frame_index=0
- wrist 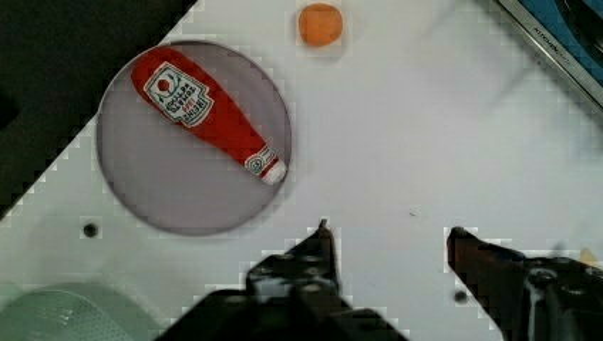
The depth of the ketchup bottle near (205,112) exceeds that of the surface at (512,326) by 38.0cm.
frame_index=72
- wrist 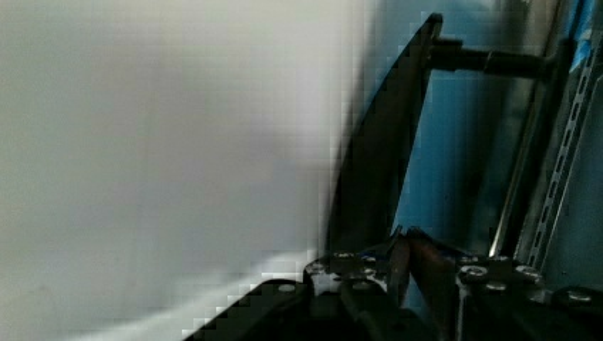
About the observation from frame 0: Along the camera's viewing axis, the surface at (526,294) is 12.2cm out.
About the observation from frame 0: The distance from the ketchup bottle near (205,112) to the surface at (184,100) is 2.8cm.
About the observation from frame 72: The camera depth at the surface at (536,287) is 11.1cm.
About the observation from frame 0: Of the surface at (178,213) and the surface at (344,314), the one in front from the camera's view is the surface at (344,314).
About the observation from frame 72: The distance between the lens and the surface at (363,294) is 10.0cm.
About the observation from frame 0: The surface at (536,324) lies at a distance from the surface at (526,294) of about 0.8cm.
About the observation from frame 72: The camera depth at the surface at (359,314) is 8.5cm.
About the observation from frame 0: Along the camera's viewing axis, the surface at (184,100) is 50.5cm out.
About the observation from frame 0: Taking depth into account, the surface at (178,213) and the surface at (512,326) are 47.6cm apart.
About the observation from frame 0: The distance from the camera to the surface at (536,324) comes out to 11.8cm.
